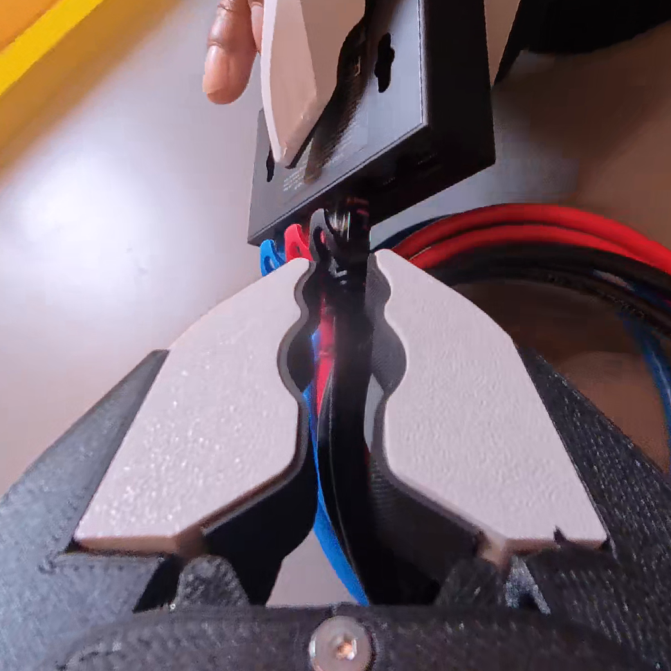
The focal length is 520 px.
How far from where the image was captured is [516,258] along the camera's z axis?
14.3 cm

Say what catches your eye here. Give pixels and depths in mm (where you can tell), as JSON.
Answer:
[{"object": "blue plug", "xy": [270, 255]}, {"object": "black cord", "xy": [345, 380]}, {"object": "switch", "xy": [429, 92], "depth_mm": 111}]

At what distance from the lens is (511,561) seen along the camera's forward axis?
0.211 ft

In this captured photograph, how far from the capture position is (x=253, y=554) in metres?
0.074

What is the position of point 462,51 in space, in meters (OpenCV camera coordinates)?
(0.031, -0.070, 0.120)

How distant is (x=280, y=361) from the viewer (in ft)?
0.302

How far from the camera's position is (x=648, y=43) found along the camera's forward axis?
22.4cm

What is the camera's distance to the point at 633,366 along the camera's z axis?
0.173m

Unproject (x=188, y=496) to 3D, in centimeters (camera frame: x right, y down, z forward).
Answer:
(-1.9, 2.1, 7.1)

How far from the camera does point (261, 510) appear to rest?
0.070 meters

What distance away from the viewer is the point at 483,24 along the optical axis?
0.126 meters

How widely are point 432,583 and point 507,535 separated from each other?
0.070 m
